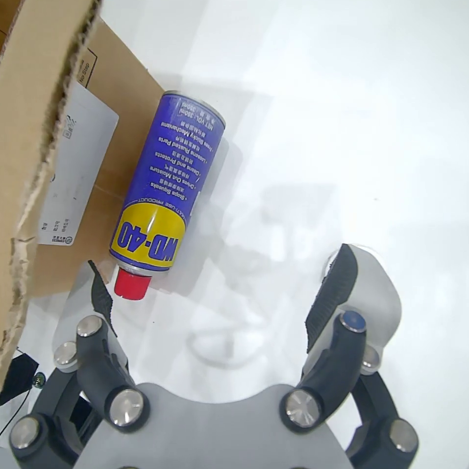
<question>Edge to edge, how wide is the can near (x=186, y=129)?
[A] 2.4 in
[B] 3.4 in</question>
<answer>A</answer>
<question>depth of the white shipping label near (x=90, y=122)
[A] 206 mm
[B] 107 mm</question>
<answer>A</answer>
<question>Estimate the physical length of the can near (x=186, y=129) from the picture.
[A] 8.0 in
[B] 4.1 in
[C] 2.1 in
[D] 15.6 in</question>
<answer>A</answer>
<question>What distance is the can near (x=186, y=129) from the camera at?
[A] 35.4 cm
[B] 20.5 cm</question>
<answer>B</answer>
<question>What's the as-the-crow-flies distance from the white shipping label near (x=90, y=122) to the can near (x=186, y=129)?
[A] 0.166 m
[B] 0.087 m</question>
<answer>B</answer>
